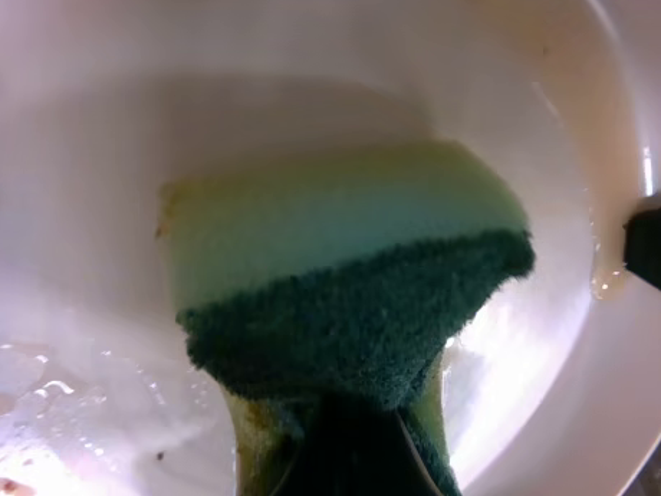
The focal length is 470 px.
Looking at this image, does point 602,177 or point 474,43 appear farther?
point 602,177

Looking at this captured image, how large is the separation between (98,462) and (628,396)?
14.1 cm

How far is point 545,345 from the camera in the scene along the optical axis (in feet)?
0.412

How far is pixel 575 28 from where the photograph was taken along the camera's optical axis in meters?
0.092

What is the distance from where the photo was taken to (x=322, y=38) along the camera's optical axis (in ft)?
0.260

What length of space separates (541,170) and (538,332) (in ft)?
0.152

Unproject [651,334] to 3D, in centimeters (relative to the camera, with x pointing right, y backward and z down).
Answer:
(9.4, -12.9, 2.5)

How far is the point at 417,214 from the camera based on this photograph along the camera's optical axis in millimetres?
81

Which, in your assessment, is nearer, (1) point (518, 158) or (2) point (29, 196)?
(2) point (29, 196)

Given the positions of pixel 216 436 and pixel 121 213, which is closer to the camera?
pixel 121 213

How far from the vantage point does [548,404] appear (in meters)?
0.134

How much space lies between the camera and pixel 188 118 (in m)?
0.078

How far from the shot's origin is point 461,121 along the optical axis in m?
0.093

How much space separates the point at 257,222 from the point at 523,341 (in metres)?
0.083

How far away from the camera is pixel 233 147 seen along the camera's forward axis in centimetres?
8.2

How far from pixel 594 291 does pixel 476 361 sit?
38 mm

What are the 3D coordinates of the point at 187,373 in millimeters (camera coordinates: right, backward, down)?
(-29, -96, 25)

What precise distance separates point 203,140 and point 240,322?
3.1cm

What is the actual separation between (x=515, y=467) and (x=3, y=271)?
0.463ft

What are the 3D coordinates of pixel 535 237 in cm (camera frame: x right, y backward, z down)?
(4.9, -11.0, -0.2)

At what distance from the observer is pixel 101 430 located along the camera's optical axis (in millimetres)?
95
